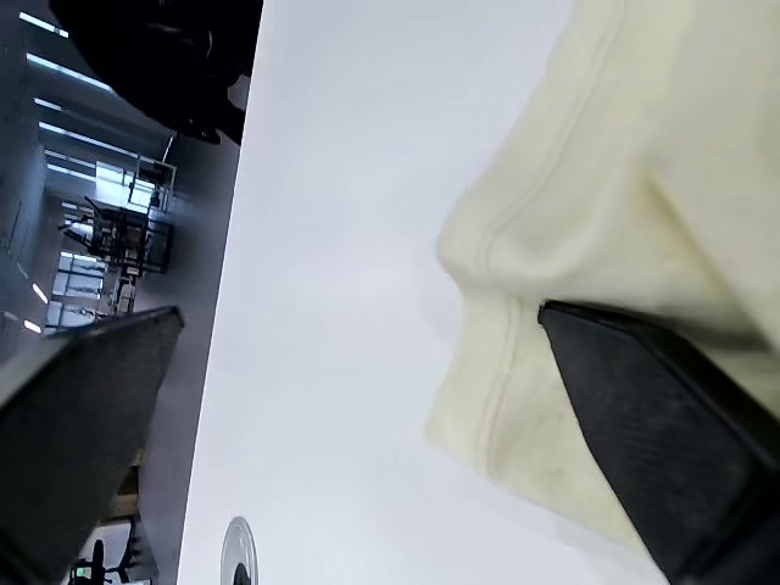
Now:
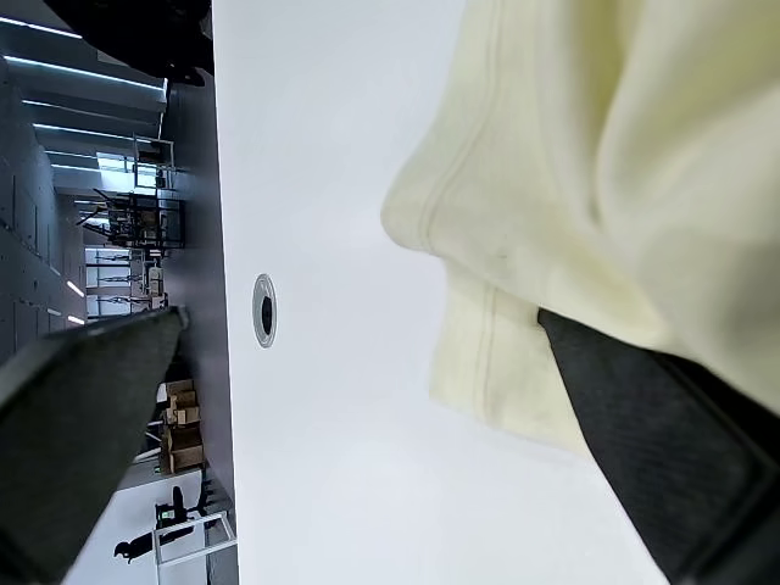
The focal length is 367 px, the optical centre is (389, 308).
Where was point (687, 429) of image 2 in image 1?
on the gripper
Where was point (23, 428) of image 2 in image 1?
on the gripper
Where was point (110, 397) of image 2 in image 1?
on the gripper
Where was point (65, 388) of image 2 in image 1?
on the gripper
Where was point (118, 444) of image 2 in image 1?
on the gripper
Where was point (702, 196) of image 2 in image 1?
out of view
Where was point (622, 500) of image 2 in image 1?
on the gripper
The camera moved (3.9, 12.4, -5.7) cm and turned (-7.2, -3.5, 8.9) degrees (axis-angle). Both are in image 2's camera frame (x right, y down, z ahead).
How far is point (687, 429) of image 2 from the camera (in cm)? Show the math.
Same point in image 1: it moves with the camera, so can't triangulate
Depth ≈ 4.9 cm
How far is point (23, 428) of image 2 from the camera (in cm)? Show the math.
Same point in image 1: it moves with the camera, so can't triangulate
Depth ≈ 4.9 cm
